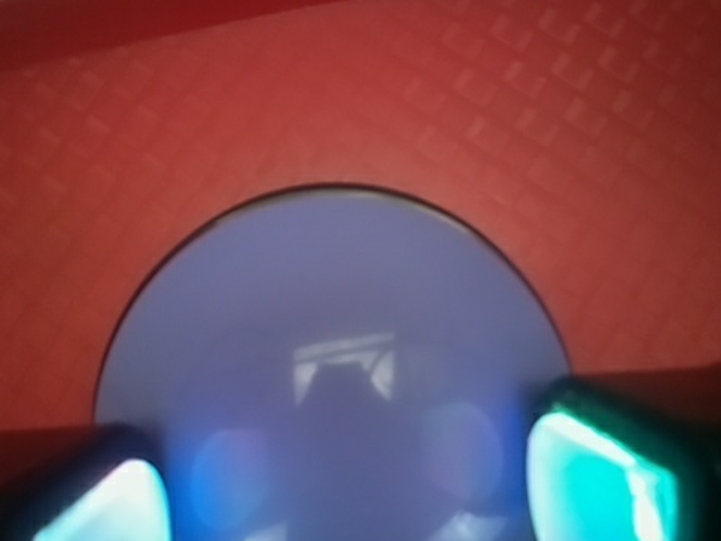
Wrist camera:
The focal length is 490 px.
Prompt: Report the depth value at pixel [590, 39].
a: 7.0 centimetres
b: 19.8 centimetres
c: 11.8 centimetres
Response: c

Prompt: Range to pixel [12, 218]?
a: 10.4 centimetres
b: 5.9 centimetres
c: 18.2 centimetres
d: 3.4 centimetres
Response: a

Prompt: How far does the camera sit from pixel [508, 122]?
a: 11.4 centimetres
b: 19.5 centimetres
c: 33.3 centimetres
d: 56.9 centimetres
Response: a

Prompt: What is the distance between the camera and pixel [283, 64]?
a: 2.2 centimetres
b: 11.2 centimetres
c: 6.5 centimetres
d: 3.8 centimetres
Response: b

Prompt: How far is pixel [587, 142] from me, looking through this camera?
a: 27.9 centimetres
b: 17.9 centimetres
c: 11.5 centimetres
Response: c

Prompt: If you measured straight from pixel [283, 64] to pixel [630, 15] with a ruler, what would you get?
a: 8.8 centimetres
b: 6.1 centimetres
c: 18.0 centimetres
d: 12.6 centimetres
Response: a

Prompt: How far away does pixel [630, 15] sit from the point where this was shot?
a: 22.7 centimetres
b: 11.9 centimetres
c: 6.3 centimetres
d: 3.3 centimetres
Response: b

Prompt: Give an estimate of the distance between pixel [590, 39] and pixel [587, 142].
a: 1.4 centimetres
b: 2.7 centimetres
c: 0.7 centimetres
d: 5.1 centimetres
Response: b

